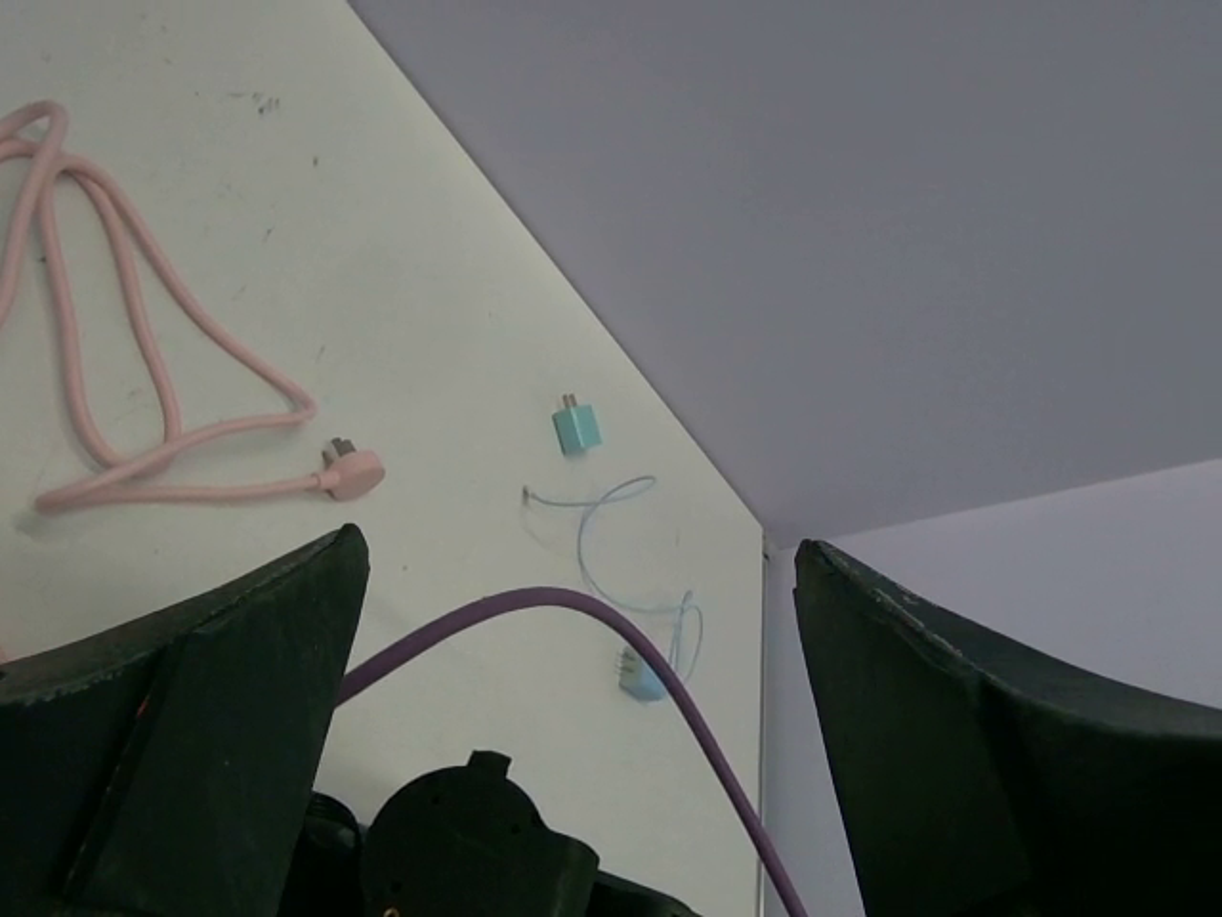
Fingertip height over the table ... 0.326 metres
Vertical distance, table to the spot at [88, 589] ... 0.000 metres
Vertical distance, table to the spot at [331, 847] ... 0.151 metres
